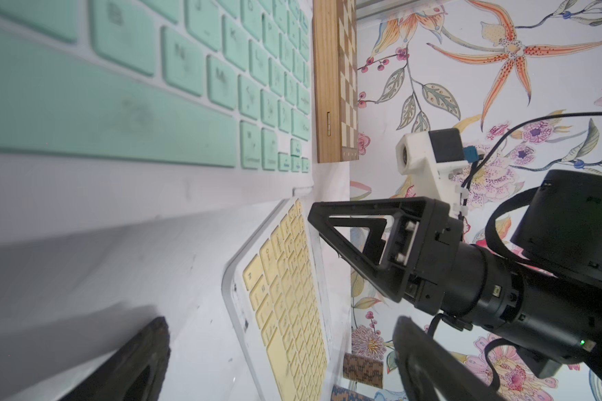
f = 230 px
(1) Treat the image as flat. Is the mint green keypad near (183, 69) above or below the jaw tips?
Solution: above
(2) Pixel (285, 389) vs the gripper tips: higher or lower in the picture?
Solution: lower
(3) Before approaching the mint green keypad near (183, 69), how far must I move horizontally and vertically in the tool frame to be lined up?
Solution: left: 29 mm and up: 90 mm
